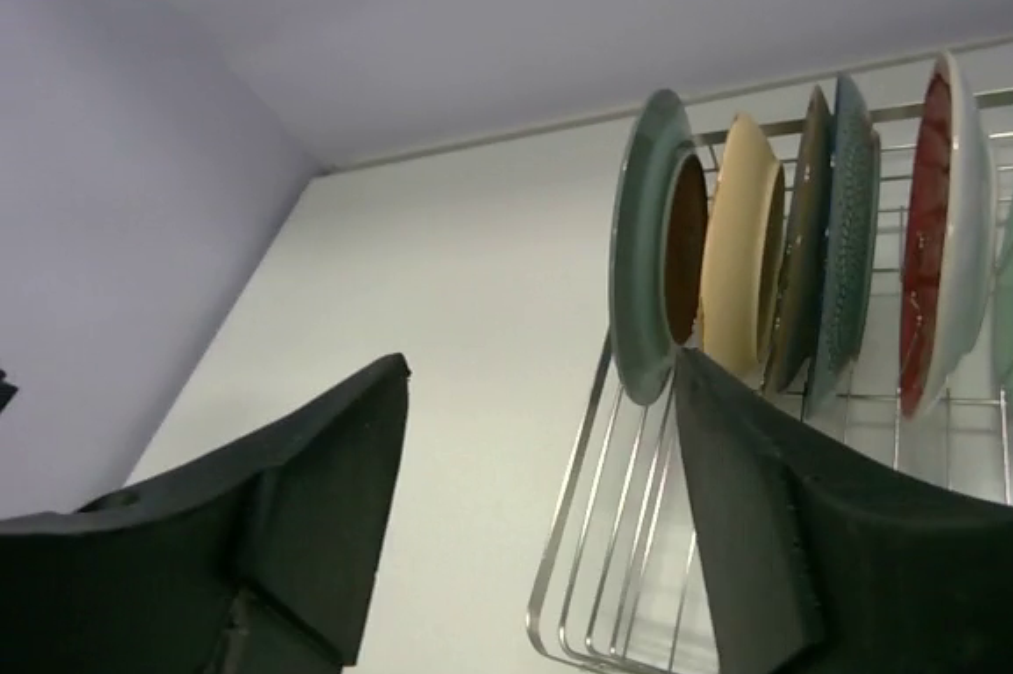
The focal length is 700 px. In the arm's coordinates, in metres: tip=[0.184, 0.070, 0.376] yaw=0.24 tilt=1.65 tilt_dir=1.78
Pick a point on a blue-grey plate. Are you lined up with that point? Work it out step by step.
Blue-grey plate: pixel (645, 251)
Where the gripper would land if lowered straight down: below the picture
Gap right in the picture ≈ -0.022 m
Gap up in the picture ≈ 0.200 m
Picture right, in the arm's axes = (cos(yaw), sin(yaw)) = (cos(0.24), sin(0.24)) = (0.971, 0.238)
Picture up, in the arm's axes = (-sin(yaw), cos(yaw)) = (-0.238, 0.971)
Move = gap right × picture right + gap up × picture up = -0.022 × (0.971, 0.238) + 0.200 × (-0.238, 0.971) = (-0.069, 0.189) m
Goal = tip + move = (0.184, 0.070) + (-0.069, 0.189) = (0.115, 0.259) m
Distance to move = √((-0.069)² + 0.189²) = 0.201 m
Lined up (within 0.02 m)? 0.201 ≥ 0.02, so no
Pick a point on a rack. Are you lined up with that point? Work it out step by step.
Rack: pixel (606, 552)
Where the gripper would land if lowered straight down: below the picture
Gap right in the picture ≈ -0.129 m
Gap up in the picture ≈ 0.112 m
Picture right, in the arm's axes = (cos(yaw), sin(yaw)) = (cos(0.24), sin(0.24)) = (0.971, 0.238)
Picture up, in the arm's axes = (-sin(yaw), cos(yaw)) = (-0.238, 0.971)
Move = gap right × picture right + gap up × picture up = -0.129 × (0.971, 0.238) + 0.112 × (-0.238, 0.971) = (-0.152, 0.078) m
Goal = tip + move = (0.184, 0.070) + (-0.152, 0.078) = (0.032, 0.148) m
Distance to move = √((-0.152)² + 0.078²) = 0.171 m
Lined up (within 0.02 m)? 0.171 ≥ 0.02, so no
